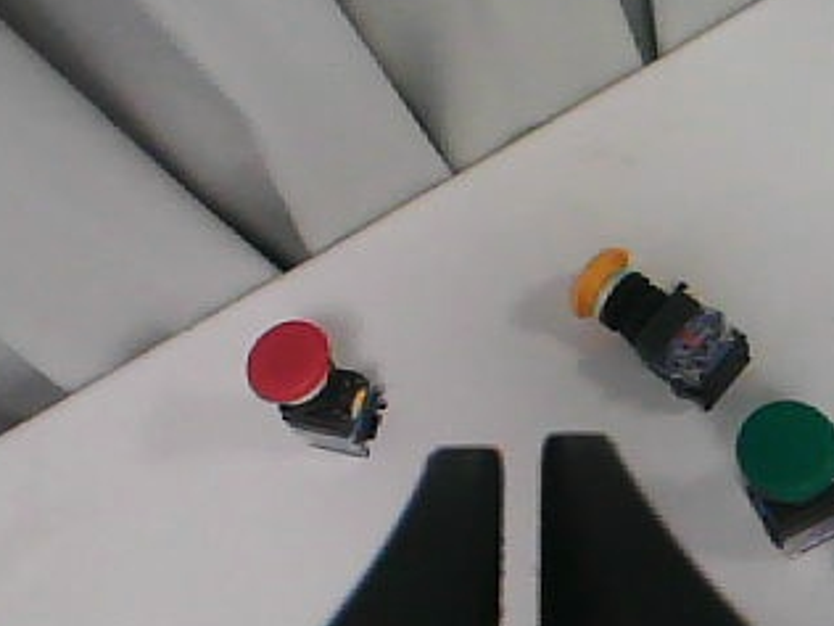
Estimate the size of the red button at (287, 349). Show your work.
Real span ≈ 3.6 cm
Edges: (287, 320), (287, 402)
Span in the image = 402 - 320 = 82 px
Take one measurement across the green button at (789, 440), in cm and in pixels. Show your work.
Real span ≈ 3.7 cm
Edges: (789, 402), (789, 503)
Span in the image = 503 - 402 = 101 px
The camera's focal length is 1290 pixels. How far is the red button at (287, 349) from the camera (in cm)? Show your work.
Distance = focal length × real span / span in the image = 1290 × 3.6 / 82 = 56.6 cm
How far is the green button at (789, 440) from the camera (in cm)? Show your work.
Distance = focal length × real span / span in the image = 1290 × 3.7 / 101 = 47.3 cm
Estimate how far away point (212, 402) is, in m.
0.653
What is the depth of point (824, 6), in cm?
67.9
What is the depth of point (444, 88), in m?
0.648
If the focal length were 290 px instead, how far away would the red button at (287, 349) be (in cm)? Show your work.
Distance = focal length × real span / span in the image = 290 × 3.6 / 82 = 12.7 cm
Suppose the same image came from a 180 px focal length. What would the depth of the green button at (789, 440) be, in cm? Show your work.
Distance = focal length × real span / span in the image = 180 × 3.7 / 101 = 6.6 cm
